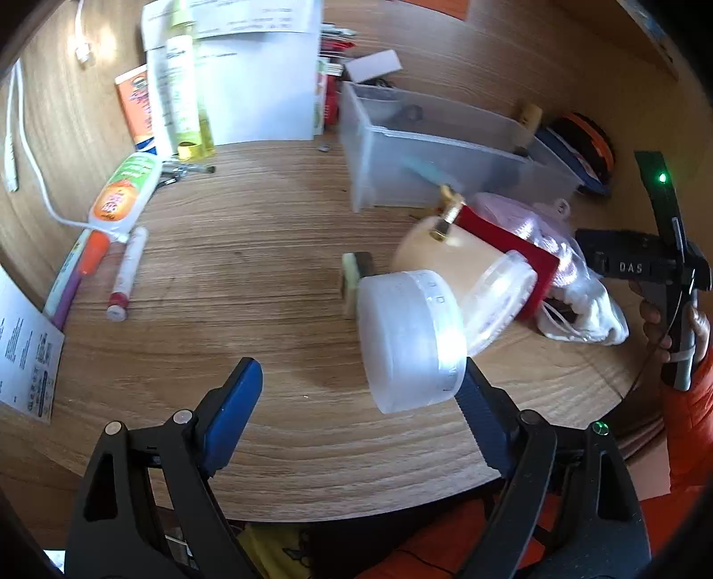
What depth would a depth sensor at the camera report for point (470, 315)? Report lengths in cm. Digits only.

12

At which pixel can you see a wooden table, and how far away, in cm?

(250, 250), 19 centimetres

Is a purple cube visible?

No

